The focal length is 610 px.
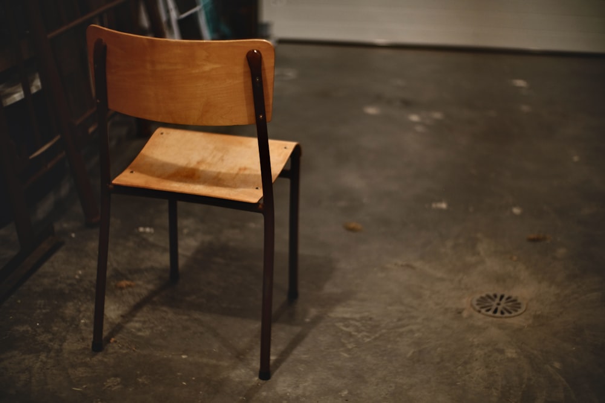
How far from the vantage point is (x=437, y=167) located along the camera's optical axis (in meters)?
3.31

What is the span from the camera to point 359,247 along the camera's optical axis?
8.51 ft

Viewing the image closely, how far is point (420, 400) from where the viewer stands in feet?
5.82

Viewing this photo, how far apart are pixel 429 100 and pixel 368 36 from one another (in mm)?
1613

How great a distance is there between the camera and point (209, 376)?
1.86 m

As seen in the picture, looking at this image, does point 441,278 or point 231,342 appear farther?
point 441,278

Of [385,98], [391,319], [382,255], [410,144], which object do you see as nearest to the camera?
[391,319]

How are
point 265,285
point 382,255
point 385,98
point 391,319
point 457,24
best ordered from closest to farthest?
point 265,285, point 391,319, point 382,255, point 385,98, point 457,24

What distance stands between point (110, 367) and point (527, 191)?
218 centimetres

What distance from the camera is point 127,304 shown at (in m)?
2.20

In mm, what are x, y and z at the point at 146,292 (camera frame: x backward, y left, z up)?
(-2264, 581, -341)

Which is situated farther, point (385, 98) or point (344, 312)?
point (385, 98)

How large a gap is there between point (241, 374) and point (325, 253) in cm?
80

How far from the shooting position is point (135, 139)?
3566 mm

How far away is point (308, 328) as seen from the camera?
209 cm

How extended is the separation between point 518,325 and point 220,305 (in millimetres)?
1052

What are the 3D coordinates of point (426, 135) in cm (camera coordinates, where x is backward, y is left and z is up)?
(-374, -76, 41)

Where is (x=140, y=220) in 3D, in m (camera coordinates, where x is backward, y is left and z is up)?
(-2.74, 0.73, -0.09)

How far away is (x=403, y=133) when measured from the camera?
148 inches

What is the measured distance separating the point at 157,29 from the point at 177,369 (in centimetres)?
215

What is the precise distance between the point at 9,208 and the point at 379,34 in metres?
3.96

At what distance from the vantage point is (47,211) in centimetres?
277
